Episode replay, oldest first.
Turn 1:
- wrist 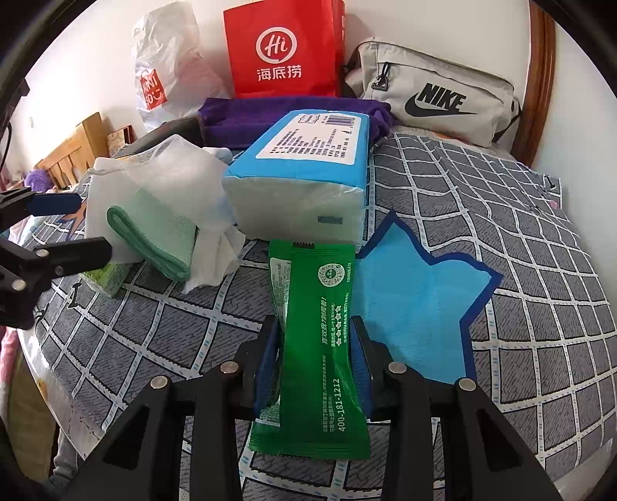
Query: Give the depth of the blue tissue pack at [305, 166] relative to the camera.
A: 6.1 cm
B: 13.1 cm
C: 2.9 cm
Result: B
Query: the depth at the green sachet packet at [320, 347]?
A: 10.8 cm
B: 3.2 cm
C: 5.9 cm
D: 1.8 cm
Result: A
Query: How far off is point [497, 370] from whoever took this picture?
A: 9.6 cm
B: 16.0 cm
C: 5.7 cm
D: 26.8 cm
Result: A
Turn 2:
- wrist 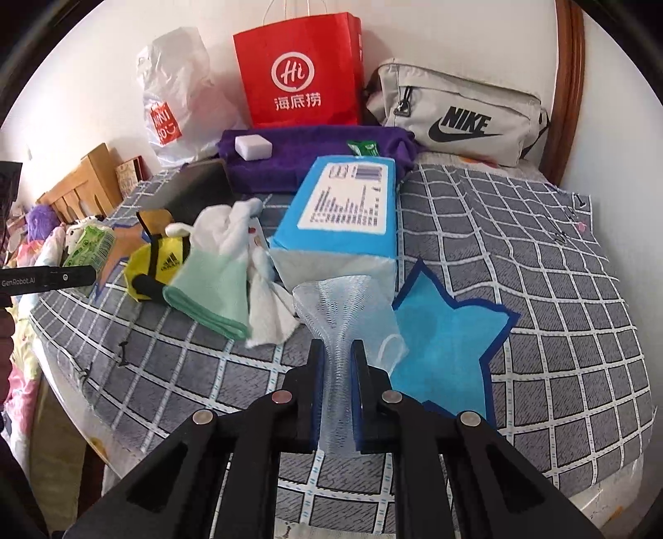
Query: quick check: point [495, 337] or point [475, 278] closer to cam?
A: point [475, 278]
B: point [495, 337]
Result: B
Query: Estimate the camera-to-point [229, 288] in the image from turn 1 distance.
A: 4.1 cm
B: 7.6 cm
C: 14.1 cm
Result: C
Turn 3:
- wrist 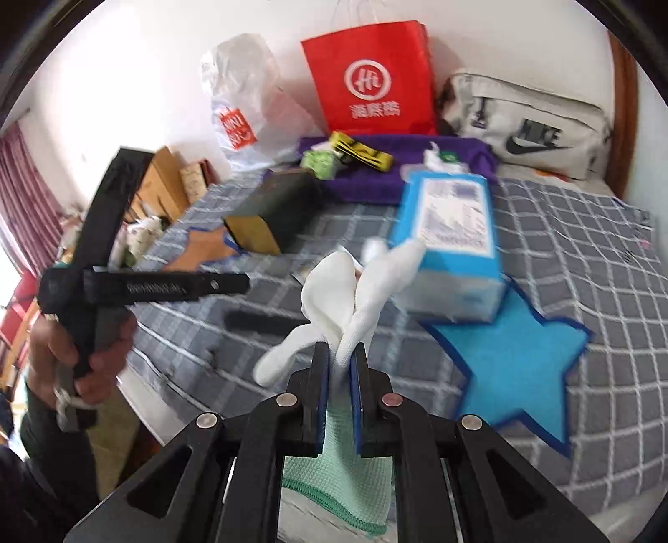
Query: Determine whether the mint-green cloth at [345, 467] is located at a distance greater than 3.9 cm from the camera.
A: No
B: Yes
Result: B
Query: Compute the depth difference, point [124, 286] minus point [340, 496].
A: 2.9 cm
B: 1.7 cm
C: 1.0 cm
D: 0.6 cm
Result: A
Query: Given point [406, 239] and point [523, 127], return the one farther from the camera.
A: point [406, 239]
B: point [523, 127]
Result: B
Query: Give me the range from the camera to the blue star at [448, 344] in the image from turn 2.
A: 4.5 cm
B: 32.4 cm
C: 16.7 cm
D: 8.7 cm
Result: C
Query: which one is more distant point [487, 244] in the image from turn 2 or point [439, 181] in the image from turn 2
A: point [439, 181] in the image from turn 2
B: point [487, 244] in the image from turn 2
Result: A
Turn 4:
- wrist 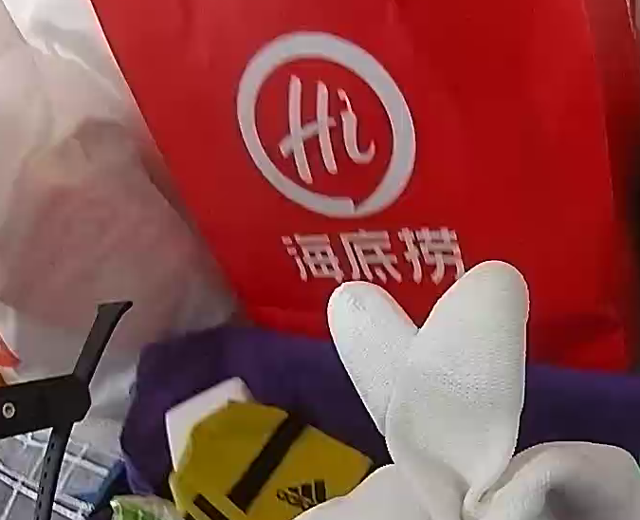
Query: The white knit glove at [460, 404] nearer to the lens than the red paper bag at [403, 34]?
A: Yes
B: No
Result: A
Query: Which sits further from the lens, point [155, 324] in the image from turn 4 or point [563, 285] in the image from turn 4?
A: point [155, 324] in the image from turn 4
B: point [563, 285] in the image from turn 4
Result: A
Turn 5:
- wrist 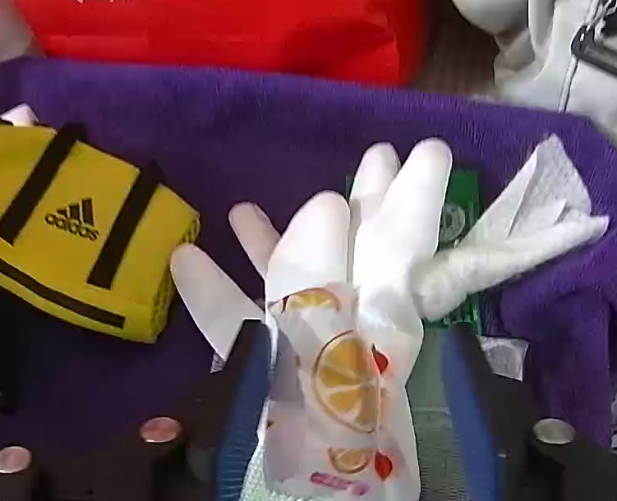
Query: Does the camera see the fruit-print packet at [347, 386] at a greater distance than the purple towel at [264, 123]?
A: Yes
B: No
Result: B
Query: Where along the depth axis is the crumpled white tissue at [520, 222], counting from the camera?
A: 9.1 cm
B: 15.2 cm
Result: B
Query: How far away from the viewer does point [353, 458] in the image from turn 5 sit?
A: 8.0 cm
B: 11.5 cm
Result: B
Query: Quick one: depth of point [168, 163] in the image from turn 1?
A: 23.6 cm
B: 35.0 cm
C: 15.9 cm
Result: C
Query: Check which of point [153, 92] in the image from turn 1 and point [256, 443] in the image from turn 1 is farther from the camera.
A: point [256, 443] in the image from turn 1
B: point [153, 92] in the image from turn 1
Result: B
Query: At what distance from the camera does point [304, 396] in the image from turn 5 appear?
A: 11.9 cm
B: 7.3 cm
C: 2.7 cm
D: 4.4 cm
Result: A
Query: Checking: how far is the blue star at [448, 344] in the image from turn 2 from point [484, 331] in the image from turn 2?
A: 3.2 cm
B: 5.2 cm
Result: A
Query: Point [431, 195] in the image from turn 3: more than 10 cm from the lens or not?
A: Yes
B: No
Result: A
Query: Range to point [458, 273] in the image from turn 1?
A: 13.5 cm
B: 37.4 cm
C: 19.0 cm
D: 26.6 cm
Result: A
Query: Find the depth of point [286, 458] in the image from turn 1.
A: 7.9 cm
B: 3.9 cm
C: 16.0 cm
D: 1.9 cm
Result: A
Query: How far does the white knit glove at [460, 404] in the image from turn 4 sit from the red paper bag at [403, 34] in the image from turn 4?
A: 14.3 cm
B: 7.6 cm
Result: A
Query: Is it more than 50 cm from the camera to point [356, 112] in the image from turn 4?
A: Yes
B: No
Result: B
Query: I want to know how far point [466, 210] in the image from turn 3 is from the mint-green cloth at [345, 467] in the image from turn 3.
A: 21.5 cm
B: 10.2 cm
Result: A
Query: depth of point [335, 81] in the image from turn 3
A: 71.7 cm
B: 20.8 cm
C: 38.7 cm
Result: C
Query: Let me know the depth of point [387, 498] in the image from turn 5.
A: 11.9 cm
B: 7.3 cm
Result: A
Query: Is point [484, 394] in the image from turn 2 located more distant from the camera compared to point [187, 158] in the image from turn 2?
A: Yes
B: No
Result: B
